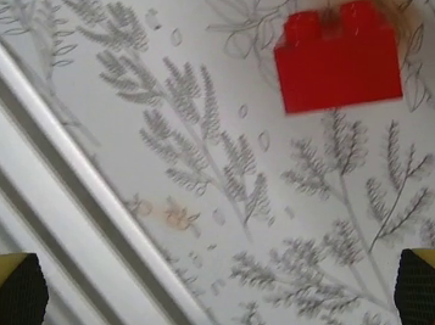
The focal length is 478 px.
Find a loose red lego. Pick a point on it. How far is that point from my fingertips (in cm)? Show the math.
Where the fingertips would meet: pixel (221, 274), depth: about 9.3 cm
Loose red lego: pixel (337, 61), depth: about 12.4 cm
Forward = object depth - fingertip depth = 12.4 - 9.3 = 3.1 cm
Right of the fingertips: about 3.1 cm
Down from the fingertips: about -4.4 cm
Total distance = sqrt(forward^2 + right^2 + down^2) = sqrt(3.1^2 + 3.1^2 + (-4.4)^2) = 6.2 cm
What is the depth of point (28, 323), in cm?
8.7
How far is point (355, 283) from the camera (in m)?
0.178
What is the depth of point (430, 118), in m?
0.153
